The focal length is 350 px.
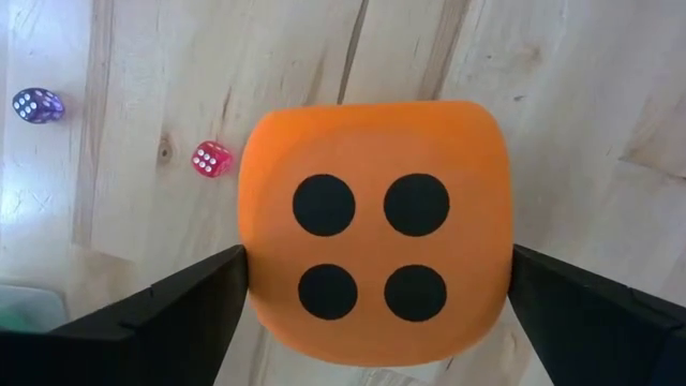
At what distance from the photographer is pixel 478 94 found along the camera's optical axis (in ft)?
0.520

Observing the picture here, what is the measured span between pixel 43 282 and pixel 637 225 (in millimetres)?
323

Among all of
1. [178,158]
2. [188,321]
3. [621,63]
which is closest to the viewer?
[188,321]

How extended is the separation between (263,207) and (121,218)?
0.136 m

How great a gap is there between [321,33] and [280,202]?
0.325 ft

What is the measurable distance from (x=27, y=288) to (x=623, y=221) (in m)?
0.326

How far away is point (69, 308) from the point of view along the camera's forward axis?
0.676 ft

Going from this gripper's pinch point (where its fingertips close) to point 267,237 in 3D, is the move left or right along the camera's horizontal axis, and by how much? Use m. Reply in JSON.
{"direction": "left", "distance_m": 0.033}

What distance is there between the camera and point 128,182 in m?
0.185

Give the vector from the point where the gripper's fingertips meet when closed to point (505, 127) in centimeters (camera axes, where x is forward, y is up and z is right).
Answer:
(5.1, 5.1, 6.4)

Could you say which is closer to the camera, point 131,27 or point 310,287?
point 310,287

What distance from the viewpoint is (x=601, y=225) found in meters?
0.165

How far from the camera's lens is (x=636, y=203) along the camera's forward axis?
0.161 meters

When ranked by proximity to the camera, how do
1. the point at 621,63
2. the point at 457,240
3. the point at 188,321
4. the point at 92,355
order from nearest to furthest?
the point at 92,355 → the point at 188,321 → the point at 457,240 → the point at 621,63

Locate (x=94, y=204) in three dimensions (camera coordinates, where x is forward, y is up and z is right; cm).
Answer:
(19.0, -0.5, -13.9)

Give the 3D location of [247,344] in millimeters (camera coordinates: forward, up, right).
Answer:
(199, -85, -57)

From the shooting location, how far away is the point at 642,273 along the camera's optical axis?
167mm

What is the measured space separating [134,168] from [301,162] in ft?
0.437

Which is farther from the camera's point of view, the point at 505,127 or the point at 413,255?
the point at 505,127

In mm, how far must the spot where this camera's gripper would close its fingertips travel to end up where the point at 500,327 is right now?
112

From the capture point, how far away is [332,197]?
0.316 ft

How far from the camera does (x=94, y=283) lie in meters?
0.201

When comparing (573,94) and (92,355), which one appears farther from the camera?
(573,94)

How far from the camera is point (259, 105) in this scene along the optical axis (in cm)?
17.0

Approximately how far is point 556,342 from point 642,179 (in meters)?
0.122

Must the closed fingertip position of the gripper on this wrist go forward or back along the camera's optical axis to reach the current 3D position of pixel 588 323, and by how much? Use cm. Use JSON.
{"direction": "back", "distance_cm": 3.7}

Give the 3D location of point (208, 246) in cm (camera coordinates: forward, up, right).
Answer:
(18.8, -2.7, -7.5)
